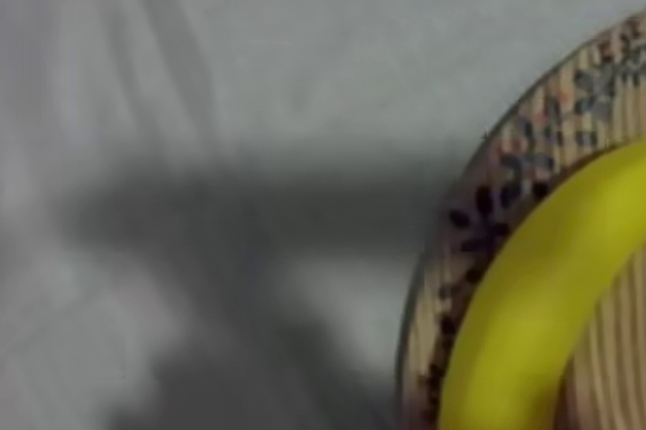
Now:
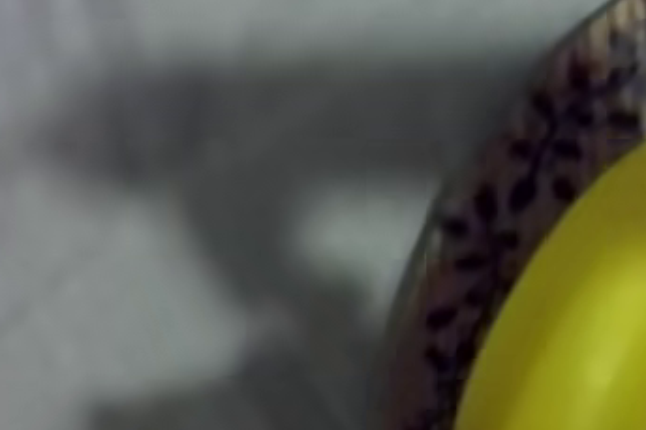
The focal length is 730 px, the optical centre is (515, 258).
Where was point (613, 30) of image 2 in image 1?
[576, 72]
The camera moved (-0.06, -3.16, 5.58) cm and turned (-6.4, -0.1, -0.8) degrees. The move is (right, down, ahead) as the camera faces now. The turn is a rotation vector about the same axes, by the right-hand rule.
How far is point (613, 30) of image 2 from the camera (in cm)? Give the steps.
In image 1: (576, 72)
Lens distortion: too large to triangulate
Depth by eye ≈ 18.5 cm
